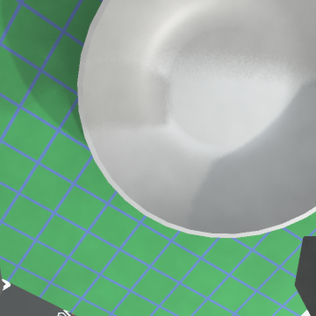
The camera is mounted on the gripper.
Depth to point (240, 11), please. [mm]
~219 millimetres

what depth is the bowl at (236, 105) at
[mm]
~240 millimetres

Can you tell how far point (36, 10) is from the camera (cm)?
~22.1 centimetres

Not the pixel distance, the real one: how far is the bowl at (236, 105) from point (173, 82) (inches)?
~1.7 inches

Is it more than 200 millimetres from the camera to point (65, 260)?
Yes

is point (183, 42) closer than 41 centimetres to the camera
Yes

